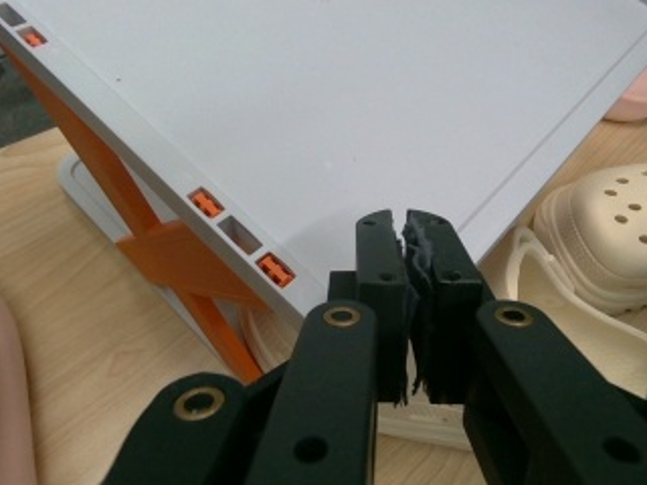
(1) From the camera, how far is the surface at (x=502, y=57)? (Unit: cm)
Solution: 16.7 centimeters.
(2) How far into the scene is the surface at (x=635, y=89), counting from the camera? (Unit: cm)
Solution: 40.6 centimeters.
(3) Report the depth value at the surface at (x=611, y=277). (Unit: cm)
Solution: 27.1 centimeters.
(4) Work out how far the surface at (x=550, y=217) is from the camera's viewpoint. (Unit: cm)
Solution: 31.3 centimeters.
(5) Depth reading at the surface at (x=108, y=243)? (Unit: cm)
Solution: 29.9 centimeters.
